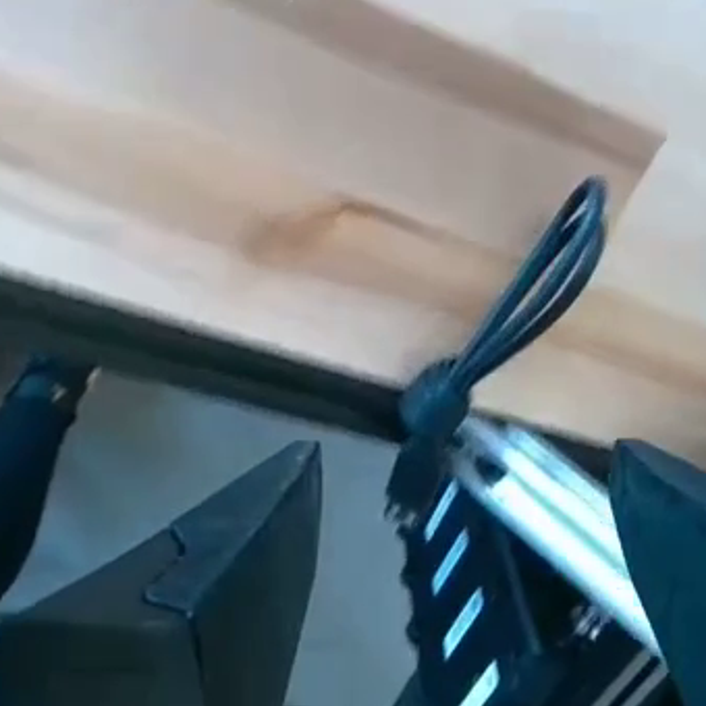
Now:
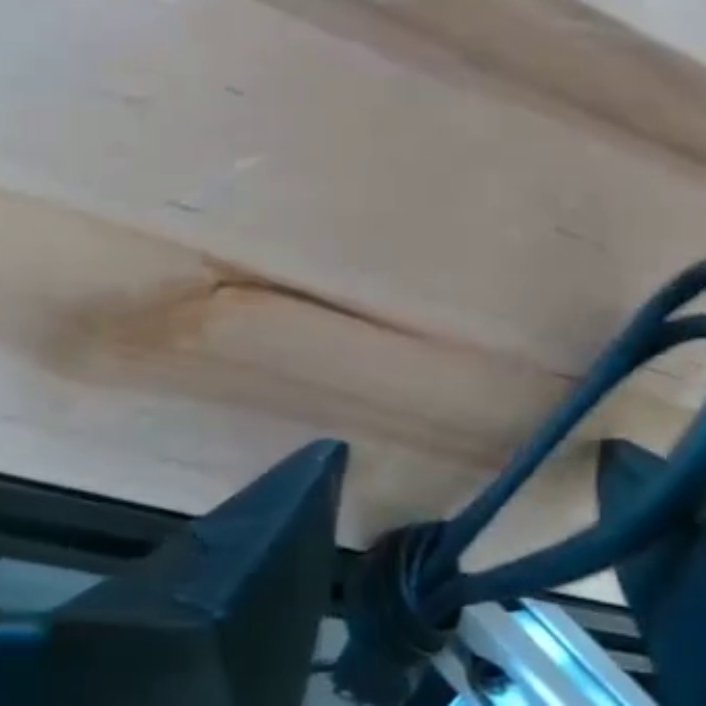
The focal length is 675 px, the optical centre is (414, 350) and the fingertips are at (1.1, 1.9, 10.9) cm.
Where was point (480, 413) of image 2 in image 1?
[476, 285]
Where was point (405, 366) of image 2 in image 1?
[437, 255]
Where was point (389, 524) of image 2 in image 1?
[428, 362]
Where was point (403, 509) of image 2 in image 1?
[435, 349]
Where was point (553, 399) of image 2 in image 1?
[513, 275]
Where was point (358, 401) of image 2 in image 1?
[413, 279]
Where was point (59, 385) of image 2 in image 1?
[255, 270]
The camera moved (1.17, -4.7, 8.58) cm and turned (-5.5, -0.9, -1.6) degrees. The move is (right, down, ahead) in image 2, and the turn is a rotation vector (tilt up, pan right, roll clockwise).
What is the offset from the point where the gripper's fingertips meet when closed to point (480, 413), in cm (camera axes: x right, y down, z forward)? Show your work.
Match in image 1: (476, 285)
Lens distortion: small
With the camera's turn undone = (476, 285) rotated by (5.5, 0.9, 1.6) degrees = (490, 221)
Parallax in y = 221 − 413 = -192 px
Pixels from centre = 221 − 350 = -129 px
Depth = (focal length × move down − pixels from centre × move ahead) ÷ parallax = (675 × (-4.7) − (-129) × 8.58) ÷ (-192) = (-3172.5 − (-1106.82)) ÷ (-192) = -2065.68 ÷ (-192) = 10.8 cm
Right of the camera = (x − centre x) × depth ÷ focal length = (480 − 414) × 10.8 ÷ 675 = 1.1 cm
Down from the camera = (y − centre y) × depth ÷ focal length = (413 − 350) × 10.8 ÷ 675 = 1.0 cm
Offset = (right, down, depth) − fingertips = (1.1, 1.0, 10.8) − (1.1, 1.9, 10.9) = (0.0, -0.9, -0.1) cm
Between the fingers? yes
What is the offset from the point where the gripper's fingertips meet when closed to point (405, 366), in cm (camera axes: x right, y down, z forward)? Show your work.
Match in image 1: (437, 255)
Lens distortion: small
With the camera's turn undone = (437, 255) rotated by (5.5, 0.9, 1.6) degrees = (452, 189)
Parallax in y = 189 − 366 = -177 px
Pixels from centre = 189 − 350 = -161 px
Depth = (focal length × move down − pixels from centre × move ahead) ÷ parallax = (675 × (-4.7) − (-161) × 8.58) ÷ (-177) = (-3172.5 − (-1381.38)) ÷ (-177) = -1791.12 ÷ (-177) = 10.1 cm
Right of the camera = (x − centre x) × depth ÷ focal length = (405 − 414) × 10.1 ÷ 675 = -0.1 cm
Down from the camera = (y − centre y) × depth ÷ focal length = (366 − 350) × 10.1 ÷ 675 = 0.2 cm
Offset = (right, down, depth) − fingertips = (-0.1, 0.2, 10.1) − (1.1, 1.9, 10.9) = (-1.2, -1.7, -0.8) cm
Between the fingers? maybe
